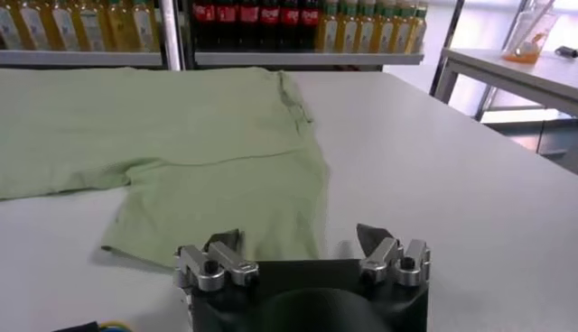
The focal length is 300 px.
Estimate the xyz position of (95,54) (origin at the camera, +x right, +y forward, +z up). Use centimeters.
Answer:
(-61.0, 91.6, 35.6)

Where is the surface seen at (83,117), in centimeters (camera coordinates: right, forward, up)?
(-27.1, 38.4, 6.7)

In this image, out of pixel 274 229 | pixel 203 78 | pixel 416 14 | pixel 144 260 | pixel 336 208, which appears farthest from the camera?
pixel 416 14

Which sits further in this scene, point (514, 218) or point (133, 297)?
point (514, 218)

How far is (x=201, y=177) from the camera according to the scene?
0.961 ft

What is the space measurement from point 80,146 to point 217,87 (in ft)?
0.793

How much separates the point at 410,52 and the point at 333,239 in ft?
3.842

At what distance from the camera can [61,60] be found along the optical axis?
35.69 inches

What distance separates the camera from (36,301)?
0.179 meters

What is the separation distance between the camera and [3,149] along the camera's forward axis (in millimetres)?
310

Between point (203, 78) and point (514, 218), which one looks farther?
point (203, 78)

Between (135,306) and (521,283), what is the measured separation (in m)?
0.262

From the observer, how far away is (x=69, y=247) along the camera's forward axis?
0.705 feet

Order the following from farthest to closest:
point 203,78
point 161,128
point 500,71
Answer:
point 500,71 → point 203,78 → point 161,128

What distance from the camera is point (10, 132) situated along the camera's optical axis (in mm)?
341

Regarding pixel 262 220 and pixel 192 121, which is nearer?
pixel 262 220

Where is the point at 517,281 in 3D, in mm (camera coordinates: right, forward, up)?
(163, 215, -81)

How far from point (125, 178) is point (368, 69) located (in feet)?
4.142

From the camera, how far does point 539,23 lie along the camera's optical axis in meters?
0.883

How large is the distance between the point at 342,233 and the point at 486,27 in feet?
7.598

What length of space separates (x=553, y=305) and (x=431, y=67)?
1976 mm

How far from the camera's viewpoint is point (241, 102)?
464 mm

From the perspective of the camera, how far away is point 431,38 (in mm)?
1796
